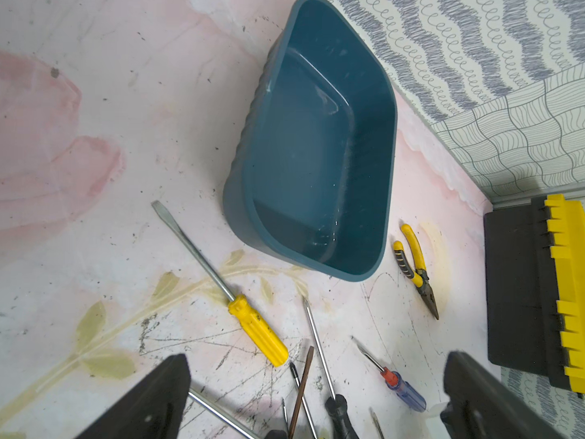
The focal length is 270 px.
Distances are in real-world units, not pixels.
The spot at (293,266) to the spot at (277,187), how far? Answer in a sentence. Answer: The direct distance between the spot at (293,266) and the spot at (277,187) works out to 0.078m.
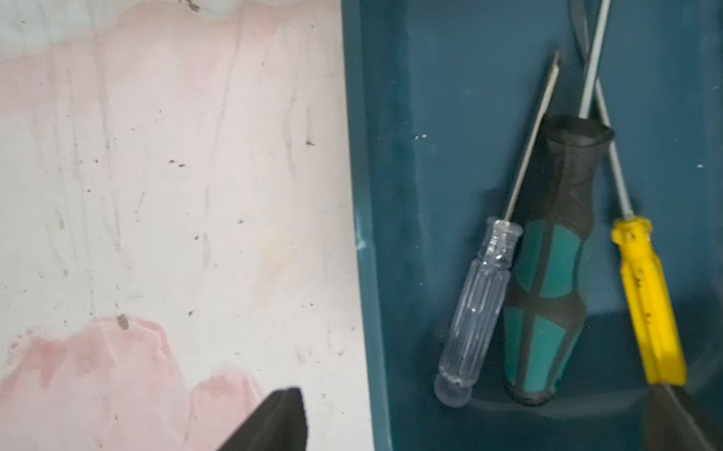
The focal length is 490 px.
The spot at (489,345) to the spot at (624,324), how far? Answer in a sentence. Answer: The direct distance between the spot at (489,345) and the spot at (624,324) works out to 0.061m.
